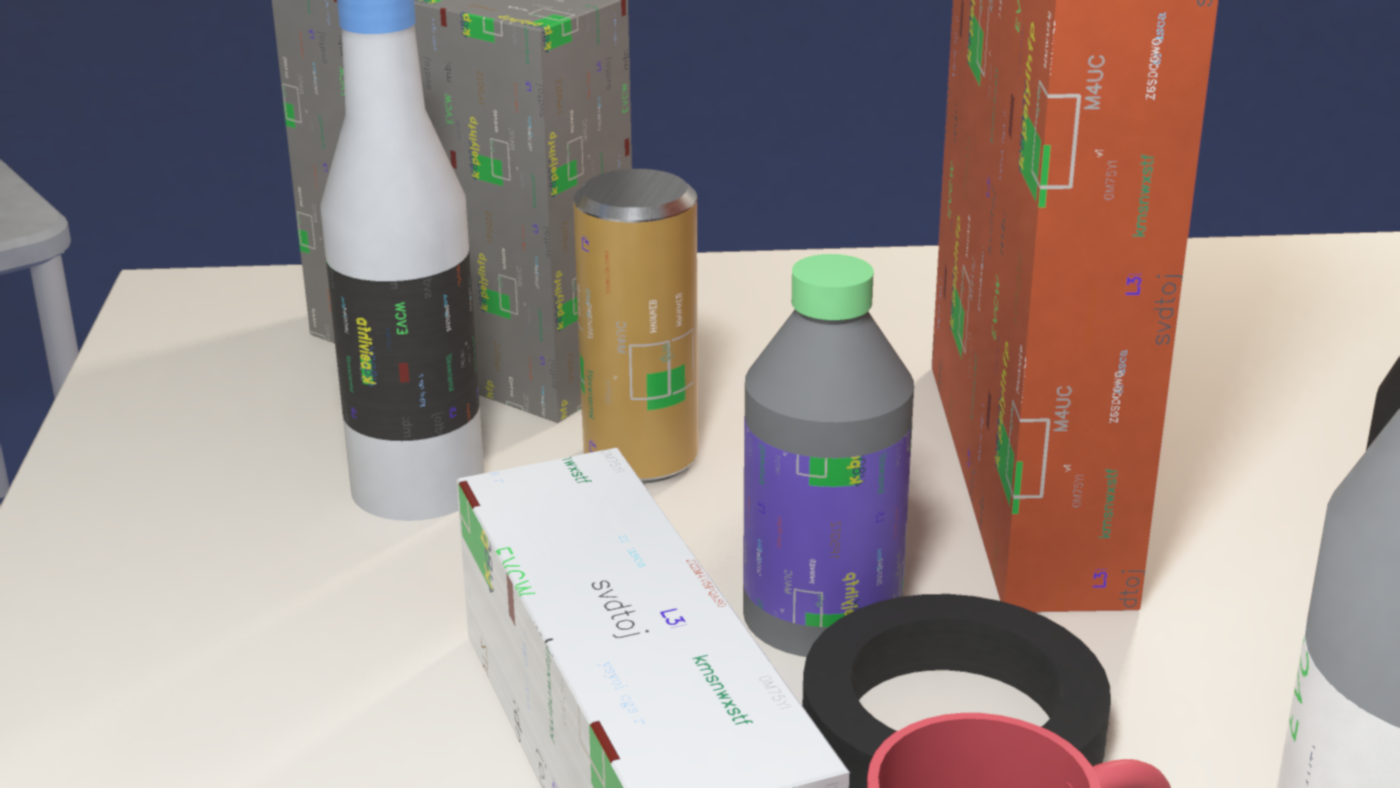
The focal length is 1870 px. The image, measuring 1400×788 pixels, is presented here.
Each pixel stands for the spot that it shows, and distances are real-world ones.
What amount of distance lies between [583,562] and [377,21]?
0.23 metres

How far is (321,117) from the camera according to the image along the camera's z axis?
35.77 inches

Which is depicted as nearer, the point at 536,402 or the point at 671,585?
the point at 671,585

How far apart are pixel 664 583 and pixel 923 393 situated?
1.023 ft

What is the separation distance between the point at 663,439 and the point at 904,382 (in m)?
0.17

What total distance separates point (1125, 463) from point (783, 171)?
2.36 meters

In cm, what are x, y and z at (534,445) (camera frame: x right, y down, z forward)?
(-7.8, 2.4, 87.6)

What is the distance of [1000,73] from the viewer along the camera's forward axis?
2.429ft

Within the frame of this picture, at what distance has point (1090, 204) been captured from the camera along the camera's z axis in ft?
2.20

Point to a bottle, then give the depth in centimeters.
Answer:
(824, 460), 68.5 centimeters

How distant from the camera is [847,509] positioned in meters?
0.69

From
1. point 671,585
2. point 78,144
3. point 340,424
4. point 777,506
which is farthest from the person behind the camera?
point 78,144

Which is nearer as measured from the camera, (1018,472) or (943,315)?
(1018,472)

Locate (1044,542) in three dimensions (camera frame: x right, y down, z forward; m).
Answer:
(0.136, 0.059, 0.737)

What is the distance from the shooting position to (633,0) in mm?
3922

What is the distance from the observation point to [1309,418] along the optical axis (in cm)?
89.6

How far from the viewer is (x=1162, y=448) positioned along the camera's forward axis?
2.858 feet

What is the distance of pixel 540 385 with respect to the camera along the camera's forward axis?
0.89m
